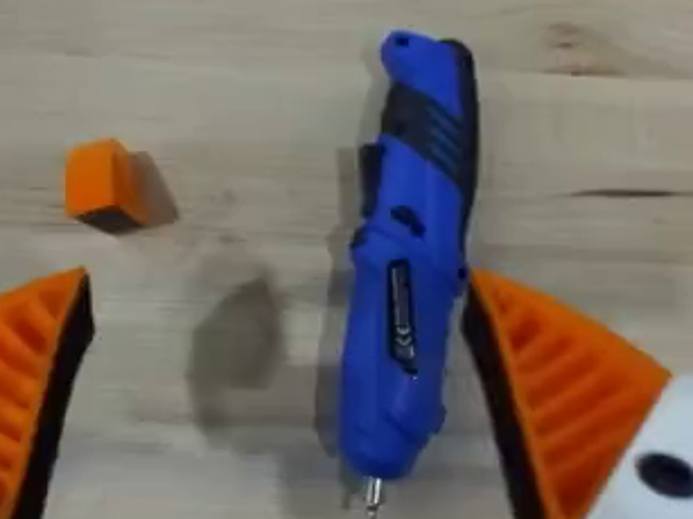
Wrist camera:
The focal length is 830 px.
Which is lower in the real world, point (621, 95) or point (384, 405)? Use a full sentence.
Of point (621, 95) and point (384, 405), point (621, 95) is lower.

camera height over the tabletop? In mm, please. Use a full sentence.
The lens's height over the tabletop is 419 mm.

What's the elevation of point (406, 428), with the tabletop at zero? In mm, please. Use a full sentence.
Point (406, 428) is 42 mm above the tabletop.

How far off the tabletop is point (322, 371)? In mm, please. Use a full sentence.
Measured up from the tabletop, point (322, 371) is at 0 mm.

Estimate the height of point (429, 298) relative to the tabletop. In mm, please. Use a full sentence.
Point (429, 298) is 42 mm above the tabletop.

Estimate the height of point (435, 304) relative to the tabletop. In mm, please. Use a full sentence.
Measured up from the tabletop, point (435, 304) is at 40 mm.

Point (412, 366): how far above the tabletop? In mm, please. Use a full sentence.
Point (412, 366) is 46 mm above the tabletop.

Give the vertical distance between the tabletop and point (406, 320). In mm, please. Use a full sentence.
Point (406, 320) is 48 mm above the tabletop.

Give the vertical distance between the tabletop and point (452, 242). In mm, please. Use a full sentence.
Measured up from the tabletop, point (452, 242) is at 40 mm.

